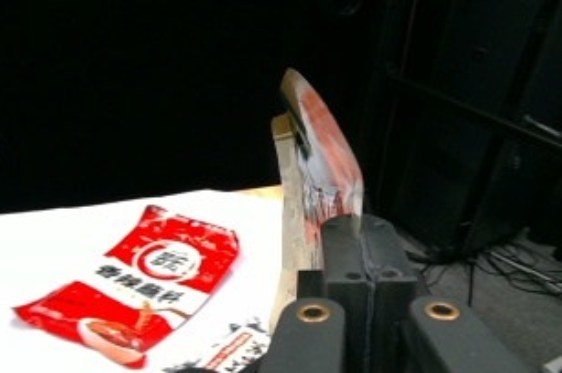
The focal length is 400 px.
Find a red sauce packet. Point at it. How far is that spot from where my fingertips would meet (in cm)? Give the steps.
Where the fingertips would meet: pixel (351, 250), depth ≈ 11.2 cm
Red sauce packet: pixel (130, 300), depth ≈ 43.0 cm
Ahead = object depth − fingertip depth = 43.0 − 11.2 = 31.8 cm
Right of the fingertips ≈ -21.4 cm
Down from the fingertips ≈ 7.9 cm
Total distance = √(ahead² + right² + down²) = √(31.8² + (-21.4)² + 7.9²) = 39.1 cm
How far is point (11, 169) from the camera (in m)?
1.124
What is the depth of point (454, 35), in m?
1.354
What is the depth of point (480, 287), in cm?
169.2
